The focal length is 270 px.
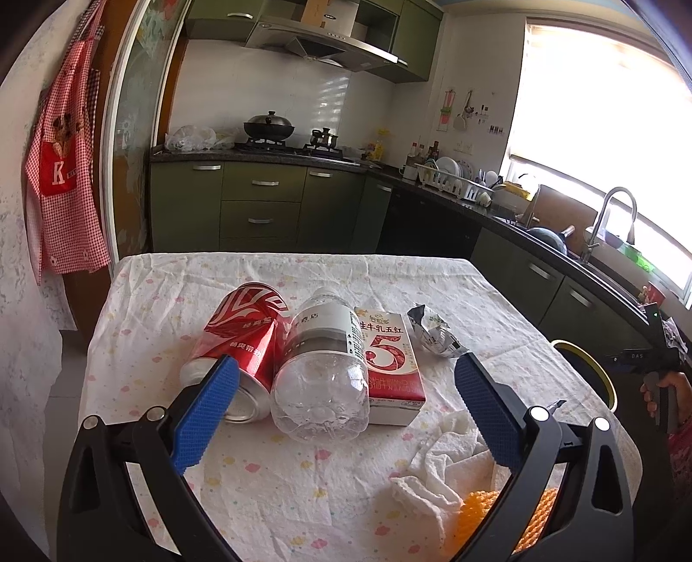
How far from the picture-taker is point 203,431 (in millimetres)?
70

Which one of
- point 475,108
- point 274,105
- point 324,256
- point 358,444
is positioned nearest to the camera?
point 358,444

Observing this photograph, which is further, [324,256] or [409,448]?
[324,256]

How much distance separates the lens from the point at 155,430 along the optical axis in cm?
5.3

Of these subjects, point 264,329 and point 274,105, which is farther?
point 274,105

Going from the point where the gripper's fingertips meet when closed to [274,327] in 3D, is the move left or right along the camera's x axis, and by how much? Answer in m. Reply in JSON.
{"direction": "left", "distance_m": 0.048}

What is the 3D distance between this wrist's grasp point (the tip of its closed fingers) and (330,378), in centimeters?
2.1

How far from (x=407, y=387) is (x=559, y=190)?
159.9 cm

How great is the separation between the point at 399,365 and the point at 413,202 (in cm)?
122.0

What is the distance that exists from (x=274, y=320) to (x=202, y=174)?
1310 mm

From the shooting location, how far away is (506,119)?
3.904 feet

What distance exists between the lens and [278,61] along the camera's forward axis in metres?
1.339

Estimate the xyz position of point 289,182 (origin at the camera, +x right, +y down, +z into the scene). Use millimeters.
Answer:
(-303, -579, 1397)

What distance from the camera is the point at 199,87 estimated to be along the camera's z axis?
1.201 m

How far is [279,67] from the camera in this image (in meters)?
1.370

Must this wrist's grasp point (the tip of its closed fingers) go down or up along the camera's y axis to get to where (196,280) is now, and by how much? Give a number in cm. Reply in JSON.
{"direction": "up", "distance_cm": 4.1}

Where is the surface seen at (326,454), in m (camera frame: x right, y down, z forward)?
(-0.012, 0.120, 0.161)

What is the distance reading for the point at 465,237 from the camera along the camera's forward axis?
1.039 meters

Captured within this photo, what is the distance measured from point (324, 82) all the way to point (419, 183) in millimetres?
1088

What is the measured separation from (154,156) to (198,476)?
4.599 feet

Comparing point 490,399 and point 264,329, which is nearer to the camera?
point 490,399

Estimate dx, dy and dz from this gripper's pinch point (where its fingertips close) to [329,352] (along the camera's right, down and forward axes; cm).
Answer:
(-0.8, 0.3, 1.8)

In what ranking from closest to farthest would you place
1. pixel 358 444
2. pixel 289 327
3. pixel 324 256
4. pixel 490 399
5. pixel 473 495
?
1. pixel 490 399
2. pixel 473 495
3. pixel 358 444
4. pixel 289 327
5. pixel 324 256

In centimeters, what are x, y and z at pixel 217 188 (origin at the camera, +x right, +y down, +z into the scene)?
(-65.9, -50.6, 122.1)

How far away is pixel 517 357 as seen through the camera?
11.84 inches

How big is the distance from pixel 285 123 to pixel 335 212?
0.660 metres

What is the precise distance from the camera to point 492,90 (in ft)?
3.925
